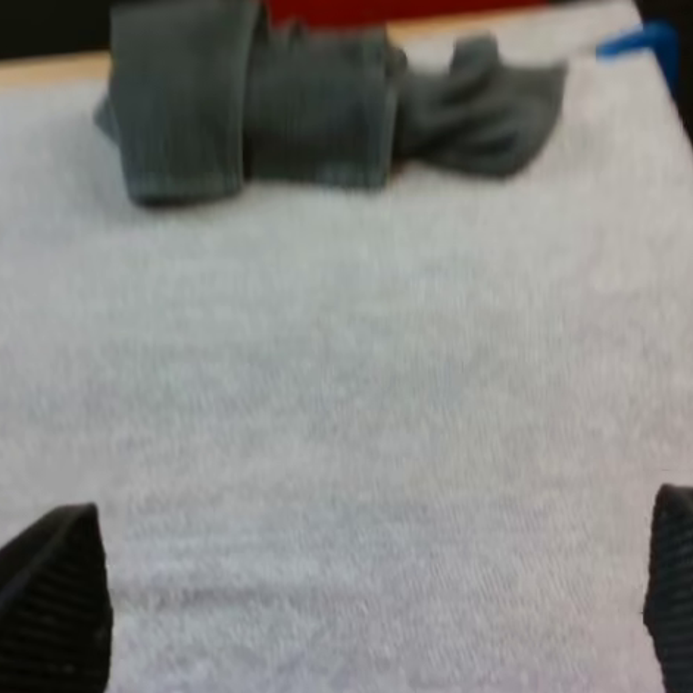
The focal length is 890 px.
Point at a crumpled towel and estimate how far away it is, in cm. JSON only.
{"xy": [314, 96], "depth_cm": 50.9}
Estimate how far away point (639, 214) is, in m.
0.481
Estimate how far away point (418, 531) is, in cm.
36.2
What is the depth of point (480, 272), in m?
0.467
